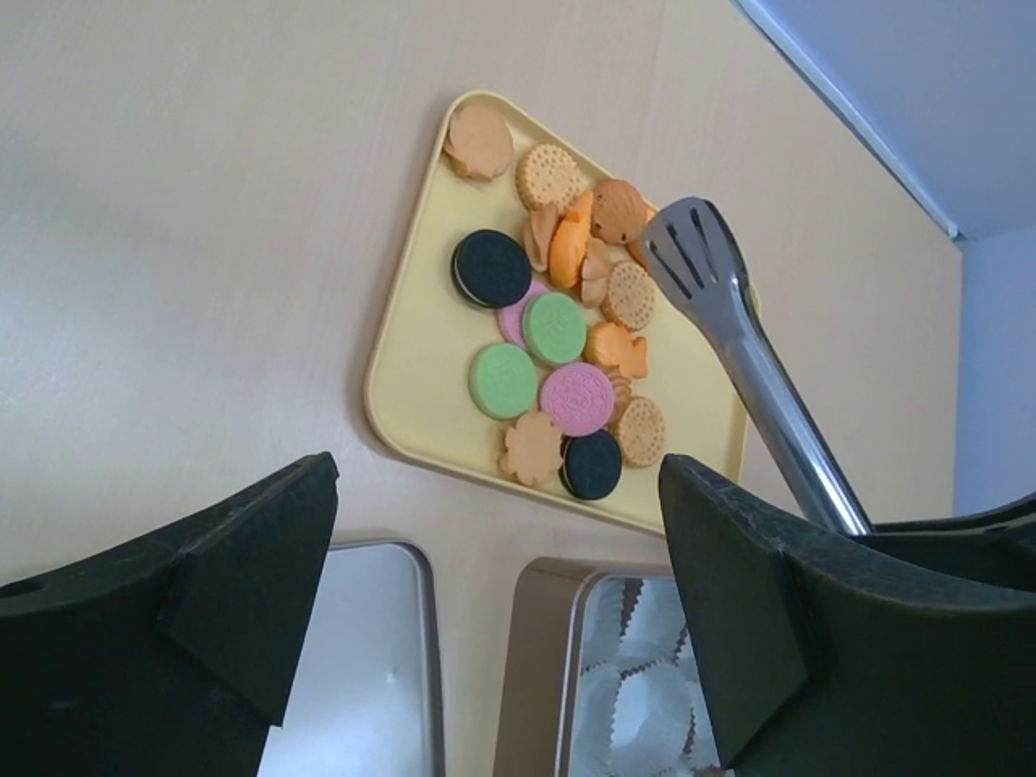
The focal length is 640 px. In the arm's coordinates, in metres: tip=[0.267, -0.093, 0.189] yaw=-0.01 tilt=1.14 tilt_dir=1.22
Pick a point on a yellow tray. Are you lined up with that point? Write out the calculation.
Yellow tray: pixel (423, 413)
Spot straight below the gripper: (276, 478)
Error right in the picture ≈ 0.075 m
Error up in the picture ≈ 0.036 m
Picture right, in the arm's axes = (cos(yaw), sin(yaw)) = (cos(-0.01), sin(-0.01)) = (1.000, -0.010)
Picture up, in the arm's axes = (-sin(yaw), cos(yaw)) = (0.010, 1.000)
Move = error right × picture right + error up × picture up = 0.075 × (1.000, -0.010) + 0.036 × (0.010, 1.000) = (0.075, 0.035) m
Goal = tip + move = (0.267, -0.093) + (0.075, 0.035) = (0.342, -0.058) m
Length of the move = √(0.075² + 0.035²) = 0.083 m
Lined up (within 0.02 m)? 0.083 ≥ 0.02, so no
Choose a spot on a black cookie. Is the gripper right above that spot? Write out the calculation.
Black cookie: pixel (491, 267)
Spot straight below the gripper: (276, 478)
Error right in the picture ≈ 0.106 m
Error up in the picture ≈ 0.119 m
Picture right, in the arm's axes = (cos(yaw), sin(yaw)) = (cos(-0.01), sin(-0.01)) = (1.000, -0.010)
Picture up, in the arm's axes = (-sin(yaw), cos(yaw)) = (0.010, 1.000)
Move = error right × picture right + error up × picture up = 0.106 × (1.000, -0.010) + 0.119 × (0.010, 1.000) = (0.107, 0.118) m
Goal = tip + move = (0.267, -0.093) + (0.107, 0.118) = (0.374, 0.025) m
Length of the move = √(0.107² + 0.118²) = 0.159 m
Lined up (within 0.02 m)? 0.159 ≥ 0.02, so no
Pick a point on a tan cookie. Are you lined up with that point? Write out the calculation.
Tan cookie: pixel (641, 424)
Spot straight below the gripper: (276, 478)
Error right in the picture ≈ 0.234 m
Error up in the picture ≈ 0.037 m
Picture right, in the arm's axes = (cos(yaw), sin(yaw)) = (cos(-0.01), sin(-0.01)) = (1.000, -0.010)
Picture up, in the arm's axes = (-sin(yaw), cos(yaw)) = (0.010, 1.000)
Move = error right × picture right + error up × picture up = 0.234 × (1.000, -0.010) + 0.037 × (0.010, 1.000) = (0.234, 0.035) m
Goal = tip + move = (0.267, -0.093) + (0.234, 0.035) = (0.501, -0.058) m
Length of the move = √(0.234² + 0.035²) = 0.237 m
Lined up (within 0.02 m)? 0.237 ≥ 0.02, so no
